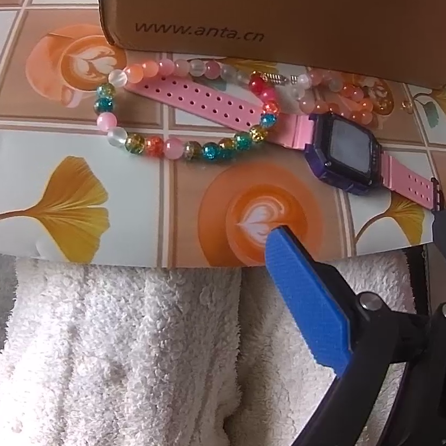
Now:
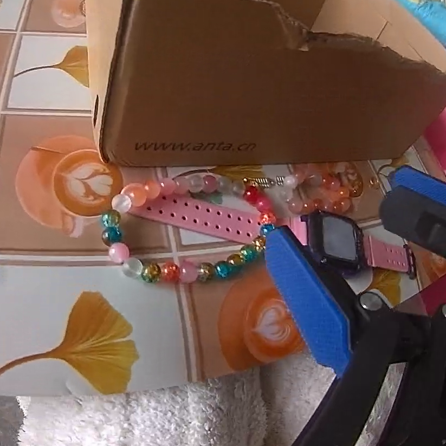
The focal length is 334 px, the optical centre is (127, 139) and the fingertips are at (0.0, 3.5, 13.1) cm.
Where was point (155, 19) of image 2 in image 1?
out of view
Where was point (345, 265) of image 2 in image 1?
[354, 176]
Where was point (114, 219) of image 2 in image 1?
[107, 91]
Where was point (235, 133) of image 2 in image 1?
[239, 20]
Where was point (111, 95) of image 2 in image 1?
out of view
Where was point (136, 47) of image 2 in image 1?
out of view
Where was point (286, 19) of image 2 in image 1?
out of view
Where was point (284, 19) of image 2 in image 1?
out of view
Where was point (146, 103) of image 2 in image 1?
out of view
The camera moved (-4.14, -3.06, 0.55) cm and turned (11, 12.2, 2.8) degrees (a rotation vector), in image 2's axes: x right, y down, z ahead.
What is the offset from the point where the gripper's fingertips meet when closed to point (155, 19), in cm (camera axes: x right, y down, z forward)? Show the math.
Match in image 1: out of view, so can't triangulate
Depth by eye ~ 11.9 cm
Right of the camera ~ 1.1 cm
Down from the camera ~ -4.5 cm
Offset = (right, down, depth) - fingertips = (1.1, -4.5, 11.9) - (0.0, 3.5, 13.1) = (1.1, -8.0, -1.2) cm
Between the fingers? no
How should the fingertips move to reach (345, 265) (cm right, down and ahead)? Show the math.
Match in image 1: (354, 176)
Lens distortion: too large to triangulate
Depth by eye ~ 15.8 cm
Right of the camera ~ 13.0 cm
Down from the camera ~ 7.5 cm
Offset = (right, down, depth) - fingertips = (13.0, 7.5, 15.8) - (0.0, 3.5, 13.1) = (13.0, 4.0, 2.7) cm
Between the fingers? no
